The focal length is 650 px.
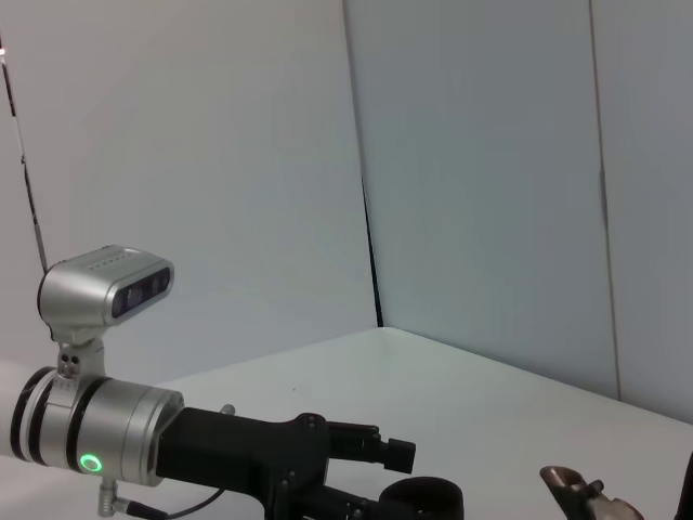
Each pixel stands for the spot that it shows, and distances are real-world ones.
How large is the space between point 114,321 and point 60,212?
0.450 metres

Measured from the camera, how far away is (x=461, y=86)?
69.3 cm

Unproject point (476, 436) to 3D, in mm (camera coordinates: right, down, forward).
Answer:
(101, 143, 542)

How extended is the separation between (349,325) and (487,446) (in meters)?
0.409

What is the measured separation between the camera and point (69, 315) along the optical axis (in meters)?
0.323

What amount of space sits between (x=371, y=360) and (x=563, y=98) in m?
0.367

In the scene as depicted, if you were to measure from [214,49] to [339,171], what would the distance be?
21.9 cm

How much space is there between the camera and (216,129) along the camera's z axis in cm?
79.4

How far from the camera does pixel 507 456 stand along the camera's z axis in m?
0.499

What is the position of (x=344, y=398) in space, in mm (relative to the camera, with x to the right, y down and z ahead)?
(-9, 138, 661)

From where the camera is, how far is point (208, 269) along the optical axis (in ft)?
2.640

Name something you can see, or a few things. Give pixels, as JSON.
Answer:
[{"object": "teacup", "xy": [422, 499]}]

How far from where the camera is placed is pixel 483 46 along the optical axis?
2.147 ft

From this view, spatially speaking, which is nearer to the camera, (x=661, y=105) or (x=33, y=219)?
(x=661, y=105)

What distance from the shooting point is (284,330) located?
86.2cm

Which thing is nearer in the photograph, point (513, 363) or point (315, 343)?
point (513, 363)

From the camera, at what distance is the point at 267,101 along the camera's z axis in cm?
82.4

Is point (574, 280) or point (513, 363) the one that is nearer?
point (574, 280)
